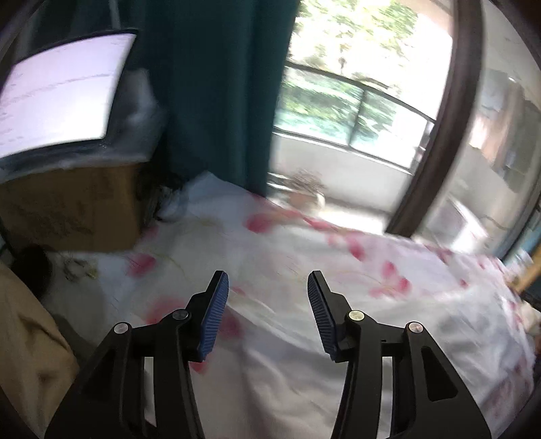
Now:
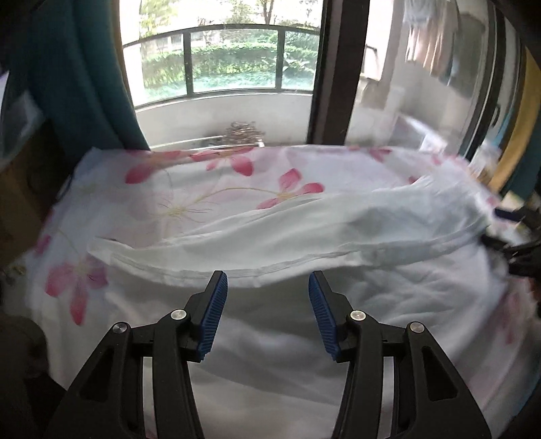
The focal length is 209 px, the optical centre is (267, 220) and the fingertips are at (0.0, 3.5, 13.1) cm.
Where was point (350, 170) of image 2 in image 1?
[426, 270]
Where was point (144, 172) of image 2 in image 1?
[268, 224]
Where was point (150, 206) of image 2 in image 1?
[276, 264]
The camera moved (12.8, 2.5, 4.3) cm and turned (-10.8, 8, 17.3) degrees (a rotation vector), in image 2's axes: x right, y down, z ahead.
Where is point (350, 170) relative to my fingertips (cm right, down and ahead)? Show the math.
Match in image 1: (426, 270)
Lens distortion: too large to triangulate
Depth ≈ 29.4 cm
Right of the camera ≈ 12.5 cm
Down from the camera ≈ -7.6 cm
Offset = (right, down, depth) − fingertips = (12.5, -7.6, 29.4) − (0.0, 3.5, 13.1) = (12.5, -11.1, 16.3) cm
Between the fingers? no
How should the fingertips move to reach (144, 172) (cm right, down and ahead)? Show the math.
Match in image 1: (268, 224)
Lens distortion: too large to triangulate
Depth ≈ 25.7 cm
Right of the camera ≈ -17.7 cm
Down from the camera ≈ -6.9 cm
Offset = (right, down, depth) − fingertips = (-17.7, -6.9, 25.7) − (0.0, 3.5, 13.1) = (-17.7, -10.4, 12.6) cm
Between the fingers? no
